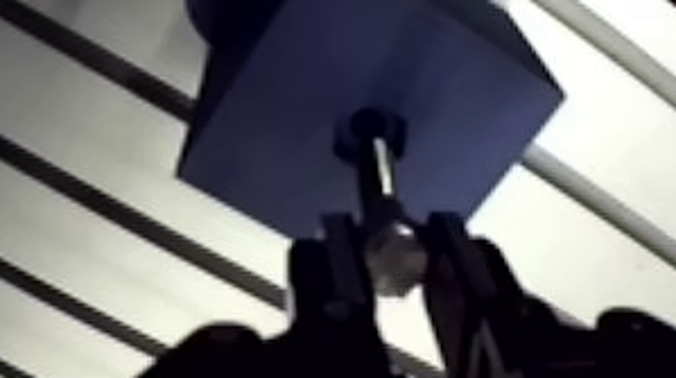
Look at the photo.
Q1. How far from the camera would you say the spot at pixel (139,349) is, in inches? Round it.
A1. Roughly 14 in from the viewpoint.

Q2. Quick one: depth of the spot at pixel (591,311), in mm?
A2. The depth is 341 mm.

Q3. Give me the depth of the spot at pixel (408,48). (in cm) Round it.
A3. 21 cm, roughly.

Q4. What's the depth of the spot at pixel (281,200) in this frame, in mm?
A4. About 231 mm from the camera.

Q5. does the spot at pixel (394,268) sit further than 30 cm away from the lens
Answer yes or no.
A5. No

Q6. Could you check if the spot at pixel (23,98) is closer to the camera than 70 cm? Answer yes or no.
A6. Yes

